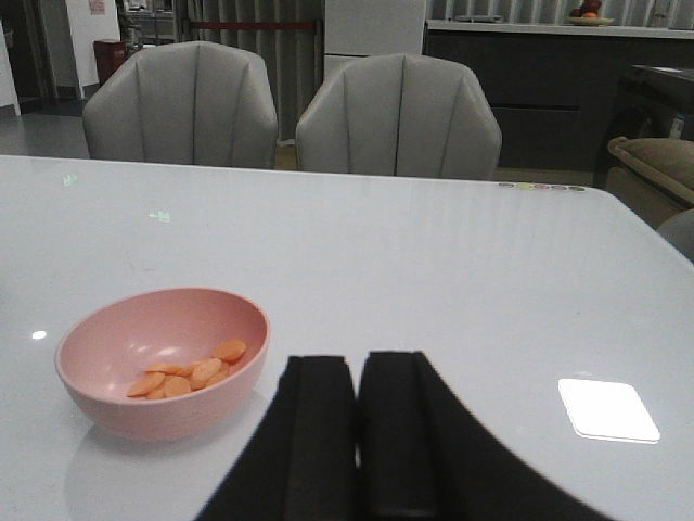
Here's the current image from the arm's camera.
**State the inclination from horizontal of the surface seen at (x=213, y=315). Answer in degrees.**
65°

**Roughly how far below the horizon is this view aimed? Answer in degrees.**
26°

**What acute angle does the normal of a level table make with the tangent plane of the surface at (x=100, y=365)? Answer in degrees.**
28°

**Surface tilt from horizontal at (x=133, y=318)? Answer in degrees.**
58°

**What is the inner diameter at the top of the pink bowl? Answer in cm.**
12.9 centimetres

